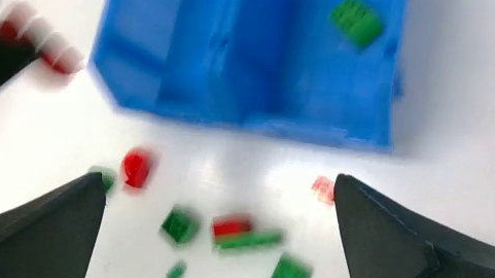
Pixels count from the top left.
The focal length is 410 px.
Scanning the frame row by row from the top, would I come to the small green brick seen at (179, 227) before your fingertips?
No.
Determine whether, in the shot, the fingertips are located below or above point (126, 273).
In the shot, the fingertips are above point (126, 273).
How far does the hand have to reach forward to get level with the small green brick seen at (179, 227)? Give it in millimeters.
126 mm ahead.
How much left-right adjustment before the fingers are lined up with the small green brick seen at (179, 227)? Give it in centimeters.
For the small green brick seen at (179, 227): 5.5 cm left.
